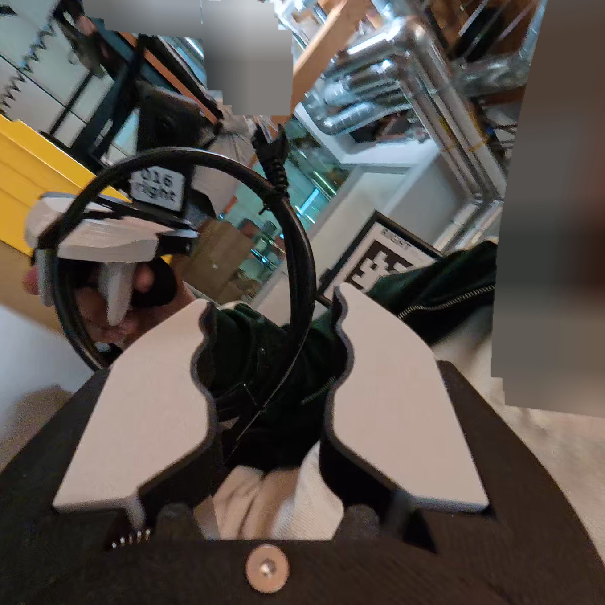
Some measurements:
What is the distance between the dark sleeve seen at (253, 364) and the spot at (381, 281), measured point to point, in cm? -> That's roughly 20.6 centimetres.
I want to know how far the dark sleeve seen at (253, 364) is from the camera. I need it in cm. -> It's roughly 37.8 centimetres from the lens.
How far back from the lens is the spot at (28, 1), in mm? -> 4902 millimetres.
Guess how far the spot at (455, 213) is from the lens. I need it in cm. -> Its depth is about 349.0 centimetres.
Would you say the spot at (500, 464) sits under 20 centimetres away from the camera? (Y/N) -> Y.
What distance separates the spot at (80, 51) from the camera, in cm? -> The camera is 179.4 centimetres from the spot at (80, 51).
